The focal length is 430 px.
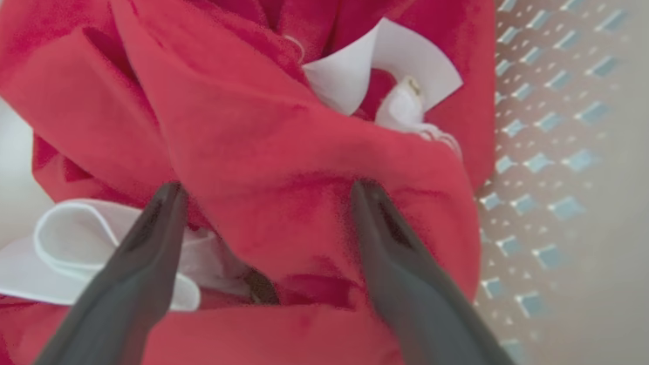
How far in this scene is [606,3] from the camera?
10.7cm

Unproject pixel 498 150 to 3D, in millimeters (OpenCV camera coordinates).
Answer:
(54, -10, 140)

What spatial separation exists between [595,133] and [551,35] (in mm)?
34

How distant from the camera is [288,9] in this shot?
4.93 inches

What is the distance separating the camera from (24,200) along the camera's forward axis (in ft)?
0.623

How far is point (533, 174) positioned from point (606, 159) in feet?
0.072

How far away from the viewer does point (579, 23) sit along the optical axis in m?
0.115

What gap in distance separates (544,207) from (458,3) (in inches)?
2.37

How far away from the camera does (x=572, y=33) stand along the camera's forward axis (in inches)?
4.61

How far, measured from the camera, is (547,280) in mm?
111

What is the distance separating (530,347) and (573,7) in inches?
3.46

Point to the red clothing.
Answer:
[244, 120]

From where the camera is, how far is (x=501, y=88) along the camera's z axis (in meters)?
0.143

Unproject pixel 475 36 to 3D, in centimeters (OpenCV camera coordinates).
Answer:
(4.3, -4.2, 12.2)

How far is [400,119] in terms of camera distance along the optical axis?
11.9 centimetres
